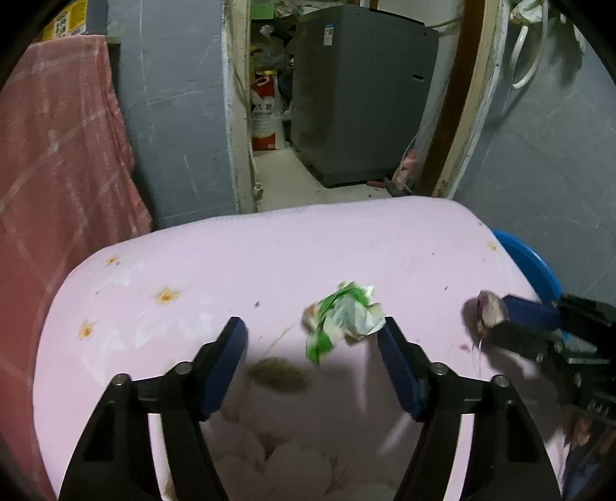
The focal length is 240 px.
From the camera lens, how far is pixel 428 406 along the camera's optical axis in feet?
0.199

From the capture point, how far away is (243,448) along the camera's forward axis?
0.085 metres

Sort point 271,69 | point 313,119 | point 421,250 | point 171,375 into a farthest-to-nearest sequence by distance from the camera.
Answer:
point 271,69
point 313,119
point 421,250
point 171,375

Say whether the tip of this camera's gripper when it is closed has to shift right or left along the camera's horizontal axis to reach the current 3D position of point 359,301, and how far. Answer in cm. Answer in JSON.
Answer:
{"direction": "right", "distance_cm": 2.6}

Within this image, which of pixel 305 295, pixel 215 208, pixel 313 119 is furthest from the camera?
pixel 313 119

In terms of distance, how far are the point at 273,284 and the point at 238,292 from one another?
2.3 cm

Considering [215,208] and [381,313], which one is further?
[215,208]

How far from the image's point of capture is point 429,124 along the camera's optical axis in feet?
2.833

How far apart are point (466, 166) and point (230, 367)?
915mm

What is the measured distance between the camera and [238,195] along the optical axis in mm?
561

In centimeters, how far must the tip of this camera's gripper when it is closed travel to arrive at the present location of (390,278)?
6.6

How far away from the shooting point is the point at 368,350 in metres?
0.125

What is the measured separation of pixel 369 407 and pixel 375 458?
29mm

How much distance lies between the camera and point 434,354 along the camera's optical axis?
12.2cm

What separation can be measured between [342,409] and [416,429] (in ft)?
0.143

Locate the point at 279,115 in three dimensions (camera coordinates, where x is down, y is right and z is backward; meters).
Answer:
(-0.858, -0.180, -1.207)

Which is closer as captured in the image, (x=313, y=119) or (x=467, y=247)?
(x=467, y=247)

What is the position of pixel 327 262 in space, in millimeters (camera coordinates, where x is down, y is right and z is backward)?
(2, 12, -163)

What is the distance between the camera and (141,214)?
351 mm

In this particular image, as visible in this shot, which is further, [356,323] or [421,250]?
[421,250]

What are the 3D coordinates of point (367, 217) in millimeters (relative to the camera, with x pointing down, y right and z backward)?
(-36, 50, -196)

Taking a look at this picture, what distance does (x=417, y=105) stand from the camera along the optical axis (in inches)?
32.51

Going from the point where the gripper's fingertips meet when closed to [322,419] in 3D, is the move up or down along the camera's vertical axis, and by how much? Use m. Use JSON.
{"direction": "down", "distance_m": 0.045}

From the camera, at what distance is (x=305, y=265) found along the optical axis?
0.525ft

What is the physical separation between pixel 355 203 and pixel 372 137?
88.1cm

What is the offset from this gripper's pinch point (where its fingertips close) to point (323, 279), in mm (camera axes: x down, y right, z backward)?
(-22, 9, -24)

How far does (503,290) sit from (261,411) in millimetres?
197
